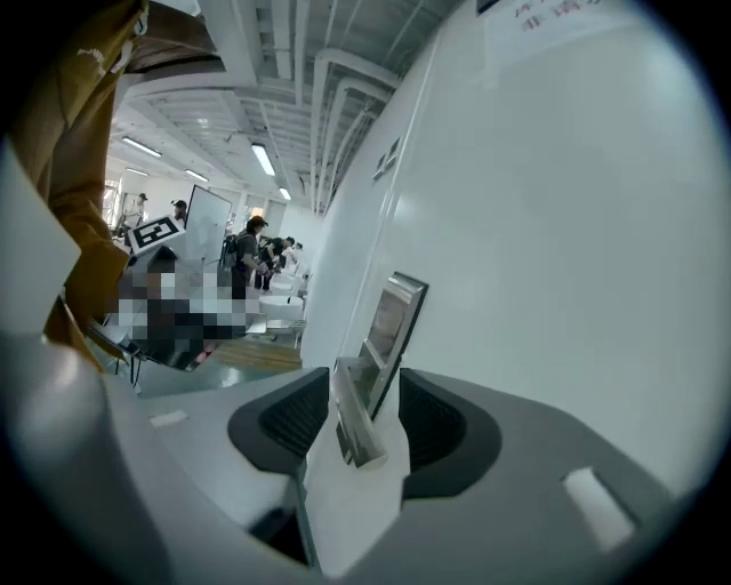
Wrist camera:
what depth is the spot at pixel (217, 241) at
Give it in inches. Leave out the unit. 72.1
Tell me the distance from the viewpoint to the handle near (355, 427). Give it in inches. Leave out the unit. 4.7
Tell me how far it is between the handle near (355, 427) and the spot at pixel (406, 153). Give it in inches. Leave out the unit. 18.1
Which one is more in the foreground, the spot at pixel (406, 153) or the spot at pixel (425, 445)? spot at pixel (425, 445)
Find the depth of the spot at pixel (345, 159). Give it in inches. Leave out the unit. 69.3
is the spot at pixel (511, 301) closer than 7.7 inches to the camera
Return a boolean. True
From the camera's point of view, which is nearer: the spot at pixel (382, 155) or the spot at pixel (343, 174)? spot at pixel (382, 155)
